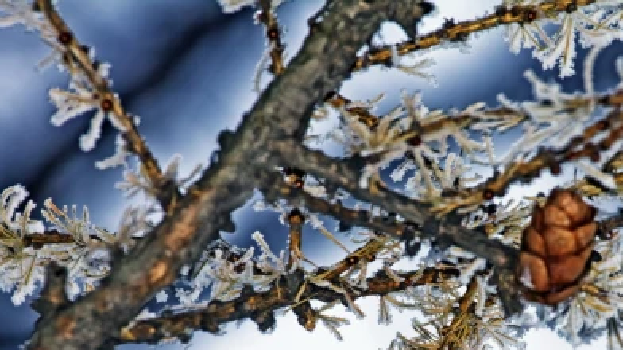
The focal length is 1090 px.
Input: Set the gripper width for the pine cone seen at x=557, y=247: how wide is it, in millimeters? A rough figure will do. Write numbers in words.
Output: thirteen millimetres
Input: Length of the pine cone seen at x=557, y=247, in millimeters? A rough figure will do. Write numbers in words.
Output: twenty-one millimetres
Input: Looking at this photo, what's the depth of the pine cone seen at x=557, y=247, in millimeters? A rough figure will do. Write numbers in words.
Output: one hundred ninety-seven millimetres
